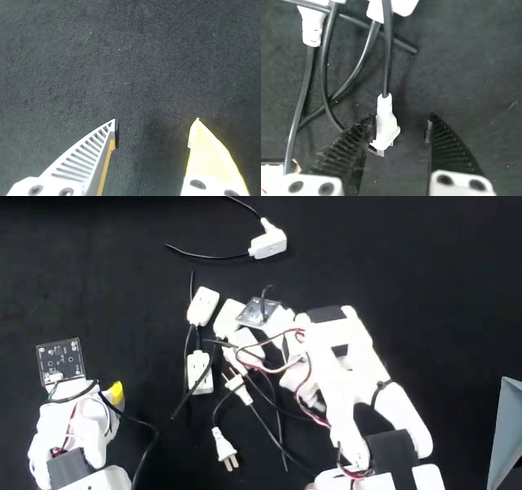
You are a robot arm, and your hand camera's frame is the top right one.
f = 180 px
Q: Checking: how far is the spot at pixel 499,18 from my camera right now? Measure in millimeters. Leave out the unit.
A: 101
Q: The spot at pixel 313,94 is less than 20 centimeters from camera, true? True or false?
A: true
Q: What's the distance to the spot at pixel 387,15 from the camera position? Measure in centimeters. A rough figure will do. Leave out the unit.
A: 9
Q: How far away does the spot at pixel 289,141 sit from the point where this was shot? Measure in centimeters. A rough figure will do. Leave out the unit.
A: 14
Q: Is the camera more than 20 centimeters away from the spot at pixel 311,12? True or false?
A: false
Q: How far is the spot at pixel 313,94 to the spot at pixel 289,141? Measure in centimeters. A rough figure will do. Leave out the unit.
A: 4
